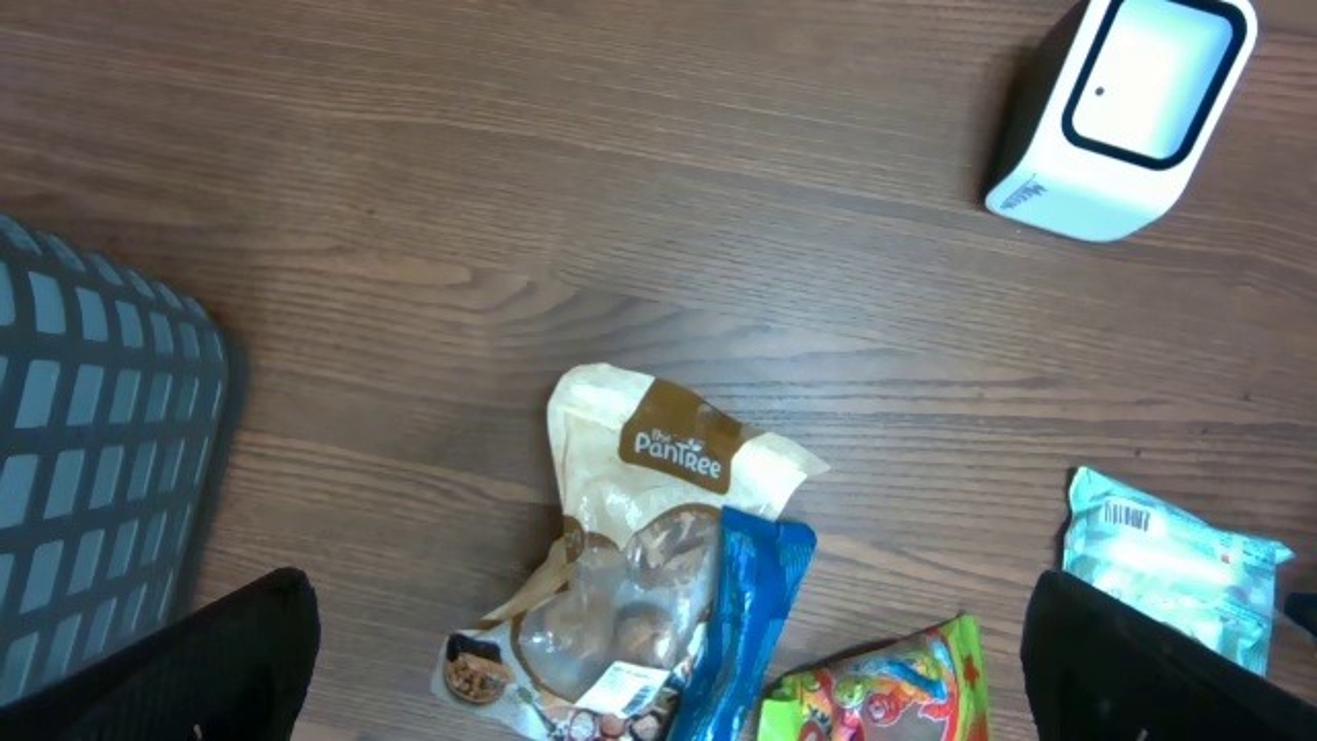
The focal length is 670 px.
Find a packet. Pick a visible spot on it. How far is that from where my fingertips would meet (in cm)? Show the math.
Where the fingertips would meet: pixel (654, 609), depth ≈ 9.5 cm
Packet: pixel (1163, 554), depth ≈ 39.2 cm
Ahead = object depth − fingertip depth = 39.2 − 9.5 = 29.7 cm
Right of the fingertips ≈ 29.9 cm
Down from the fingertips ≈ 7.4 cm
Total distance = √(ahead² + right² + down²) = √(29.7² + 29.9² + 7.4²) = 42.8 cm
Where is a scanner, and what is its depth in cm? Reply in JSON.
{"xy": [1122, 103], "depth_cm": 35.7}
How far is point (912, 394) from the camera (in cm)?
41.6
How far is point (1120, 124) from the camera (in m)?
0.359
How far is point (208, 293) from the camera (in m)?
0.411
